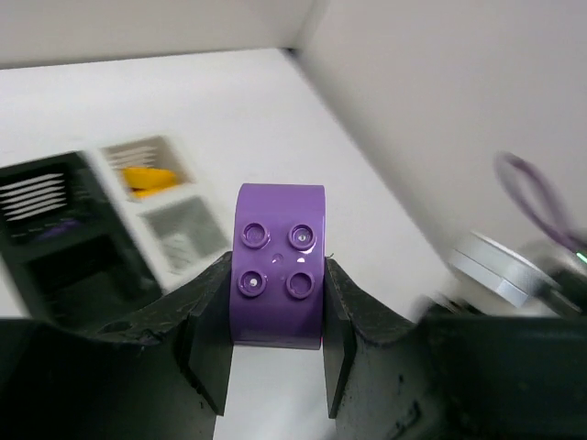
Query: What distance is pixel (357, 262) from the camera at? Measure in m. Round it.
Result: 0.65
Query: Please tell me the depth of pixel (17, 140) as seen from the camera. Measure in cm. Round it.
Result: 49
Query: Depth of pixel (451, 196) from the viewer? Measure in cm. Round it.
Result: 75
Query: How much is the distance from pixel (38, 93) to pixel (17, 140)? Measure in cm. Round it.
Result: 9
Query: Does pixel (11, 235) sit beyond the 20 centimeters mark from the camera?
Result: Yep
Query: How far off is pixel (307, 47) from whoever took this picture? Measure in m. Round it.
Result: 0.88
